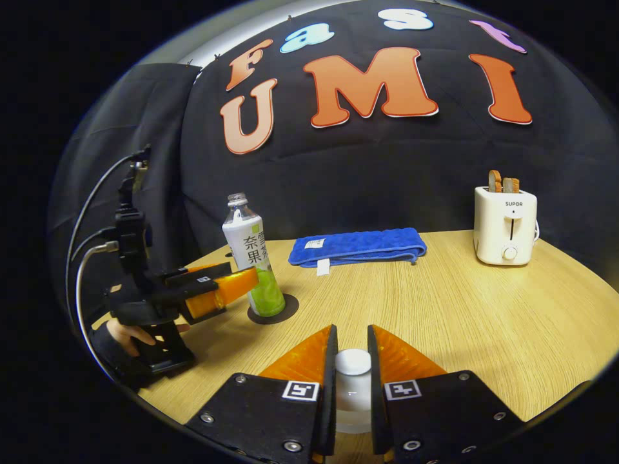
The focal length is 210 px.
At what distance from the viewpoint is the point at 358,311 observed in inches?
12.14

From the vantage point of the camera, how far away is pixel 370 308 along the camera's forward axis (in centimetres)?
31.1

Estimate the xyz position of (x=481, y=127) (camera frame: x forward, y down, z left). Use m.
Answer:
(0.387, -0.377, -0.497)

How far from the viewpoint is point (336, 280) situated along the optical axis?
1.455 feet

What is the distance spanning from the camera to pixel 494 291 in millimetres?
236

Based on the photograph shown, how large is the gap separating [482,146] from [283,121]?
68.2 cm

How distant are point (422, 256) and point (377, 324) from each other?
0.30m

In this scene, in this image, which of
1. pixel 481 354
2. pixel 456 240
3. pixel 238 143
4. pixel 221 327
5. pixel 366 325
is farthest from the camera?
pixel 238 143

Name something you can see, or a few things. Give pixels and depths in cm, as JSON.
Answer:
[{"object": "lid", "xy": [353, 362], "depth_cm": 10.0}]

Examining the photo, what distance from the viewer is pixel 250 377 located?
0.07m

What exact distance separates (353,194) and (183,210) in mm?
897

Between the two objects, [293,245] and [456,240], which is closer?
[456,240]

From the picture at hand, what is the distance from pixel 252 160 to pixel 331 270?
584 mm

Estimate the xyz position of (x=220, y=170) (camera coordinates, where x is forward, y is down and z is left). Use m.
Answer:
(0.847, -0.312, 0.414)

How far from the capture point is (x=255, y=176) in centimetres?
79.1

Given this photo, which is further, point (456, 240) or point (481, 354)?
point (456, 240)

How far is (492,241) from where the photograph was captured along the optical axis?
12.11 inches

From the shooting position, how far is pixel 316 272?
1.673ft
